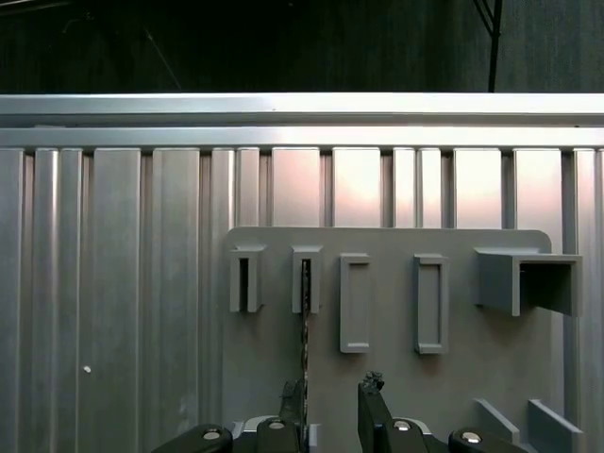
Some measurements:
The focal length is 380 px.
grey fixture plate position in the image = 472,378
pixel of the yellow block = not visible
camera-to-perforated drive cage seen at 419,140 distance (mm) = perforated drive cage not visible
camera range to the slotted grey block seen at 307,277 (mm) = 218
